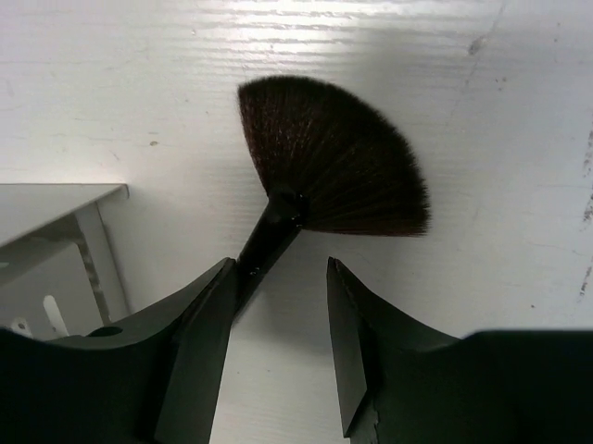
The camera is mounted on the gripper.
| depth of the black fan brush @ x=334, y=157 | 13 cm |
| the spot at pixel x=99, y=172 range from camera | 16 cm |
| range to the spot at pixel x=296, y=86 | 13 cm |
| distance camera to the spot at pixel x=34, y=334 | 13 cm |
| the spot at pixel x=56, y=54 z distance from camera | 14 cm |
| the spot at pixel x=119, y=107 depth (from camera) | 14 cm |
